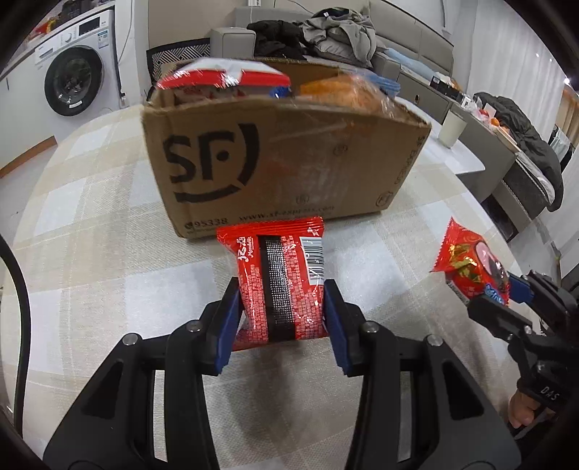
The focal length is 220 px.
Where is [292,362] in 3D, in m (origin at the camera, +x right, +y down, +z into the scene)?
(0.006, 0.082, 0.116)

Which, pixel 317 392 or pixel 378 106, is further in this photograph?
pixel 378 106

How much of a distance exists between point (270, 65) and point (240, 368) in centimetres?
27.4

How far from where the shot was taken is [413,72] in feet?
4.412

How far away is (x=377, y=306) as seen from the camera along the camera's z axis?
0.475 feet

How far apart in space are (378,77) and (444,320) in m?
0.765

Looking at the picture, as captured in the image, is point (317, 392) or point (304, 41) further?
point (304, 41)

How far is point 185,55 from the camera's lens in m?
1.307

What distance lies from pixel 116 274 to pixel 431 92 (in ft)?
4.930

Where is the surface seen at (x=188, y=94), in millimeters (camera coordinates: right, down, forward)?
(-63, -88, 120)

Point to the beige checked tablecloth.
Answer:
[91, 253]

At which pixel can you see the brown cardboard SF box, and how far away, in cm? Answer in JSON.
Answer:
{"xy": [282, 159], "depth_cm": 12.3}

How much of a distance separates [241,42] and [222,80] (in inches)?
46.81

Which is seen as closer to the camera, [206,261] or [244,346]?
[244,346]

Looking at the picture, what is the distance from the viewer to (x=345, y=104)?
0.512 ft

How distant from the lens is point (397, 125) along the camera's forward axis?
0.399ft

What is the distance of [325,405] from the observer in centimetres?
10.0

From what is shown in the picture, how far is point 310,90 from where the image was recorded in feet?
0.641

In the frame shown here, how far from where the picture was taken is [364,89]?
5.89 inches
